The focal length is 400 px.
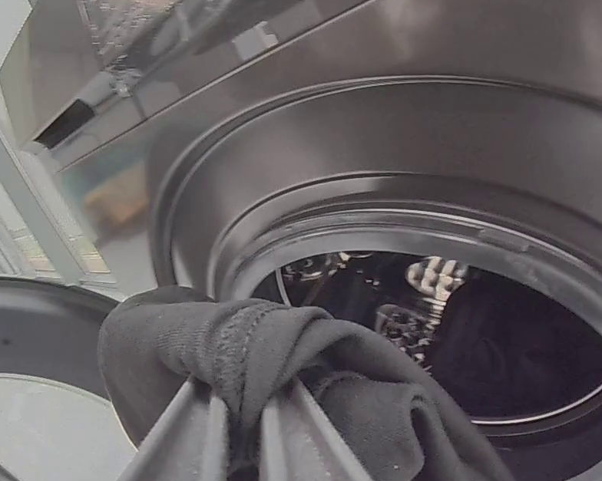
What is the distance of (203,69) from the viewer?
0.177 m

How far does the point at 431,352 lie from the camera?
1.544 ft

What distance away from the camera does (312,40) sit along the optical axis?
14.7 centimetres

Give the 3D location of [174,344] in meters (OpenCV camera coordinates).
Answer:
(-0.028, 0.025, 0.090)

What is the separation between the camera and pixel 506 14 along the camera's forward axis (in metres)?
0.112

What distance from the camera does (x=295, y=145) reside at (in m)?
0.193

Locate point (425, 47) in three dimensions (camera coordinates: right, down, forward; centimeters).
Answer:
(4.7, -6.7, 13.1)

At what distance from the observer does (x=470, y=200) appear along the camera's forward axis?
0.173m

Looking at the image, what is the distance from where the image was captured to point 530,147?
14.3 cm

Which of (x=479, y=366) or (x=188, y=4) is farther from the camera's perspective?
(x=479, y=366)

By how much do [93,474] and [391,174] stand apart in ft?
1.125

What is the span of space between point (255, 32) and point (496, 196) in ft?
0.409

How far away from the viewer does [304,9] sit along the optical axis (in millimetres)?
137

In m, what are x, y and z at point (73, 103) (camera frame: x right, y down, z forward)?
(-0.159, -0.092, 0.238)

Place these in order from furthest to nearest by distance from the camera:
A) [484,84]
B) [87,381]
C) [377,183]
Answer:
[87,381] > [377,183] > [484,84]

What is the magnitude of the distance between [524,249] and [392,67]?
10.0cm

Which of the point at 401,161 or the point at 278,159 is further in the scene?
the point at 278,159

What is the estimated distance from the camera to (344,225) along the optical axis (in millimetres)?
211

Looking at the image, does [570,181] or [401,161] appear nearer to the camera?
[570,181]

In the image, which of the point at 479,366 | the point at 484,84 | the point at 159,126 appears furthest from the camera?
the point at 479,366

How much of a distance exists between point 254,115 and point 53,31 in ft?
0.549

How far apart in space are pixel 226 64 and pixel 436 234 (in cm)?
12.6

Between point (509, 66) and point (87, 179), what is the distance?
313mm
